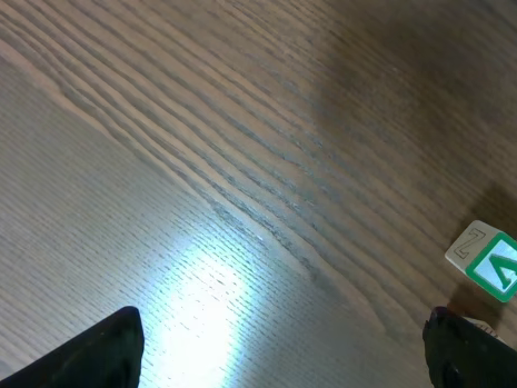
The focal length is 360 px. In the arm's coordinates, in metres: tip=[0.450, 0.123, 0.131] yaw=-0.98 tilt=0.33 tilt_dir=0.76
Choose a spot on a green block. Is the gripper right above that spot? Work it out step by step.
Green block: pixel (506, 265)
Going straight down, the gripper lands at: (291, 225)
Offset right in the image ≈ 0.118 m
Offset up in the image ≈ -0.012 m
Image right, in the arm's axes = (cos(yaw), sin(yaw)) = (cos(-0.98), sin(-0.98)) = (0.557, -0.830)
Image up, in the arm's axes = (-sin(yaw), cos(yaw)) = (0.830, 0.557)
Move = offset right × image right + offset up × image up = 0.118 × (0.557, -0.830) + (-0.012) × (0.830, 0.557) = (0.056, -0.105) m
New position = tip + move = (0.450, 0.123) + (0.056, -0.105) = (0.506, 0.018) m
Length of the move = √(0.056² + (-0.105)²) = 0.119 m
Lined up (within 0.02 m)? 0.119 ≥ 0.02, so no
